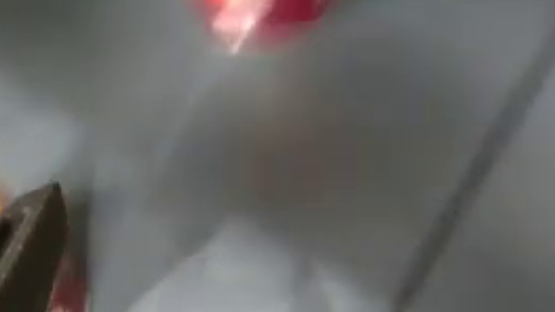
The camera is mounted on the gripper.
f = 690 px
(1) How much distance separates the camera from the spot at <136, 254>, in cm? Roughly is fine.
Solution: Maybe 28 centimeters.
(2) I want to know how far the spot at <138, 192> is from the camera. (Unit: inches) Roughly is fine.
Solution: I'd estimate 12 inches.
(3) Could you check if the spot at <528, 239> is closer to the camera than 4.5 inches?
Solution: no
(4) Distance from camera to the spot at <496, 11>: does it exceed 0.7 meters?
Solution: no
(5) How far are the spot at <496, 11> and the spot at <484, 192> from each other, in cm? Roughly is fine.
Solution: My estimate is 9 centimeters.
